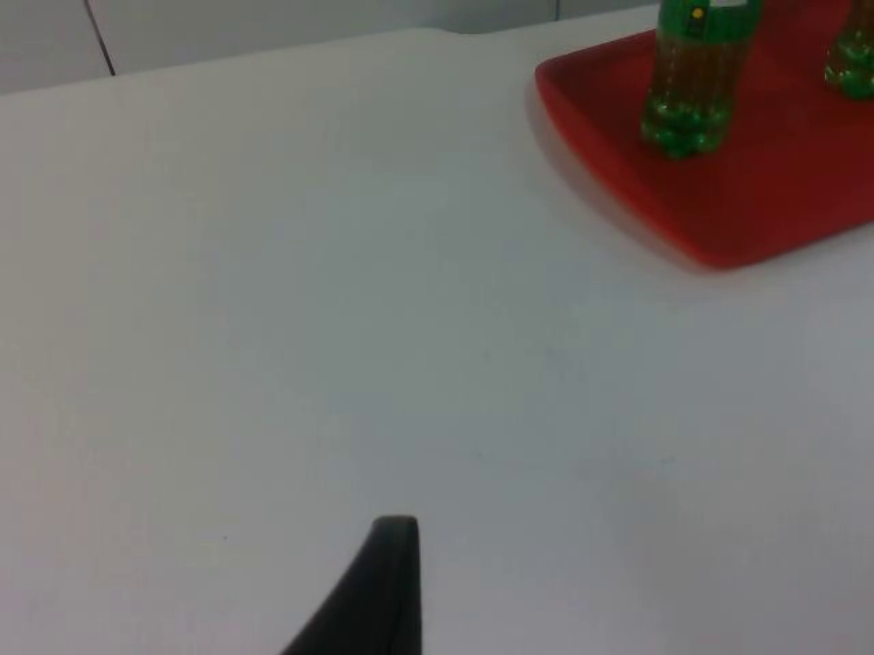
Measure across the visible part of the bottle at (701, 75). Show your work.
Physical span ≈ 5.5 cm
Edges: (654, 68), (737, 82)
Span in the image = √((737 − 654)² + (82 − 68)²) = 84 px
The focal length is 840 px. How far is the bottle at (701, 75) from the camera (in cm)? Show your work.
Depth = focal length × physical span / span in the image = 840 × 5.5 / 84 = 55.0 cm
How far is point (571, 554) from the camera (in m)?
0.419
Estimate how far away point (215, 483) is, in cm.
44.9
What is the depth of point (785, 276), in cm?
54.3
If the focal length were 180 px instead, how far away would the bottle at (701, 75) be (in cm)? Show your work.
Depth = focal length × physical span / span in the image = 180 × 5.5 / 84 = 11.8 cm
